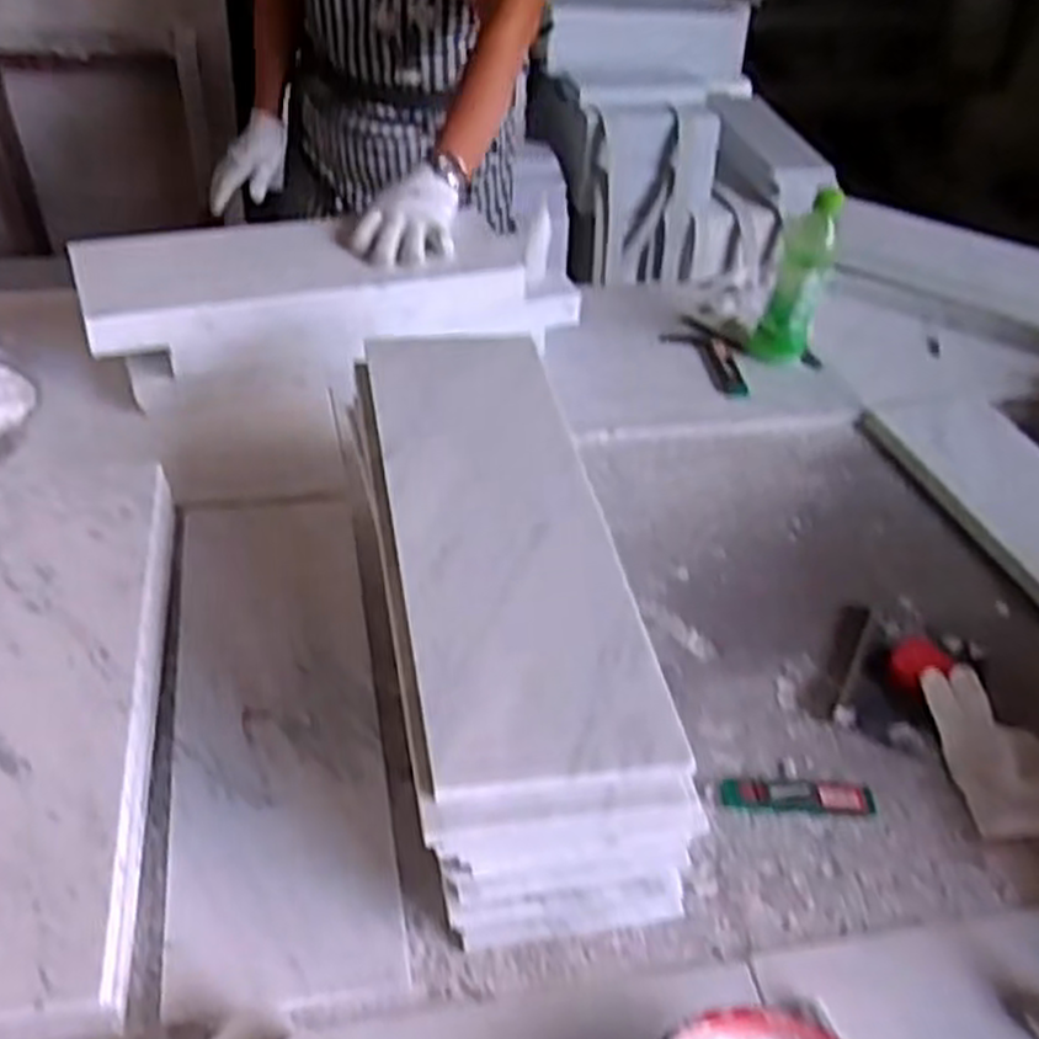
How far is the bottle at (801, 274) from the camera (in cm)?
113.1
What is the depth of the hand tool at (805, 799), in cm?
73.1
